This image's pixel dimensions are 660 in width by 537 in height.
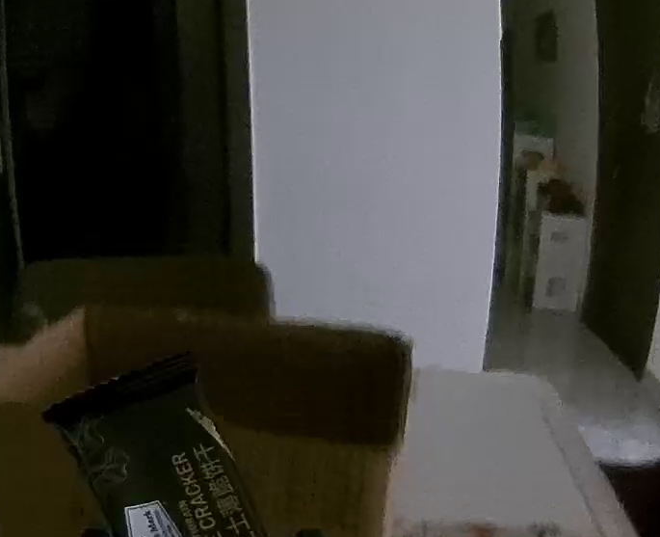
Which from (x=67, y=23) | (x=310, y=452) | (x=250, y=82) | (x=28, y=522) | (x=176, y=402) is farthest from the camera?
(x=67, y=23)

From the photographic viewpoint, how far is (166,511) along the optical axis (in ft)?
0.355

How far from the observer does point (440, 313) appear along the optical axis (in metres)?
1.490

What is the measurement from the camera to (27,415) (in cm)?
25.8

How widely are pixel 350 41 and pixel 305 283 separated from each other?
0.604m

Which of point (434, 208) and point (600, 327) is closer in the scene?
point (434, 208)

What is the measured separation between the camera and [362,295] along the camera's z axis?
148.4 centimetres

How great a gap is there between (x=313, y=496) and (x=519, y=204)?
3.704 m

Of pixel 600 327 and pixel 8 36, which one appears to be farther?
pixel 600 327

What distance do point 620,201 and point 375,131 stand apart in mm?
2166

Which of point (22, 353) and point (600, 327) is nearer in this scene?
point (22, 353)

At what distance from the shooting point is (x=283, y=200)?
1429mm

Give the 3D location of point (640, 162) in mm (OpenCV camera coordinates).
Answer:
(1601, -600, 2729)

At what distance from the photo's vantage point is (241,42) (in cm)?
134.1

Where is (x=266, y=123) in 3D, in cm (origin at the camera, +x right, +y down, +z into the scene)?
(-13.9, -34.6, 138.6)

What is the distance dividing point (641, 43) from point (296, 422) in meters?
3.052

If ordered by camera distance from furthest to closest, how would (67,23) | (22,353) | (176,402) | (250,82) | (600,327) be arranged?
(600,327)
(67,23)
(250,82)
(22,353)
(176,402)

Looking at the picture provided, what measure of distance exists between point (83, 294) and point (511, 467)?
0.578 metres

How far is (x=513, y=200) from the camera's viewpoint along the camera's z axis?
3.716 meters

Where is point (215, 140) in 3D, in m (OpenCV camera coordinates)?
(-0.284, -0.338, 1.506)

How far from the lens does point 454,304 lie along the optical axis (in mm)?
1484

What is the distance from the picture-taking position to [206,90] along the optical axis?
148.7 centimetres

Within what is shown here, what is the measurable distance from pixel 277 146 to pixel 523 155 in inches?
112.20
